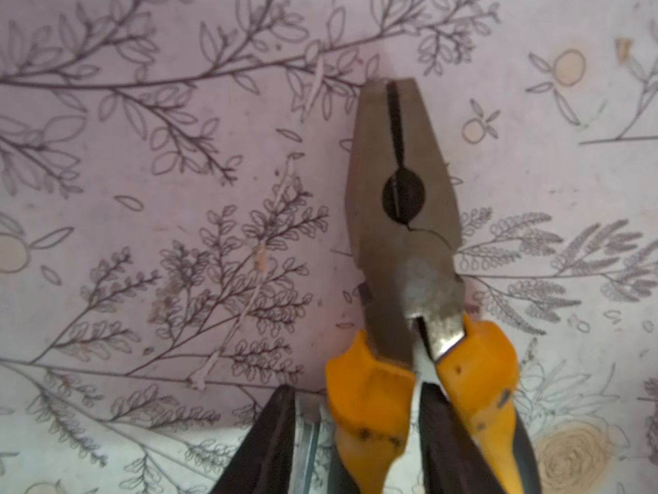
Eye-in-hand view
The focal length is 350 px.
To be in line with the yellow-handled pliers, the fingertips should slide 1.1 inches to the right.
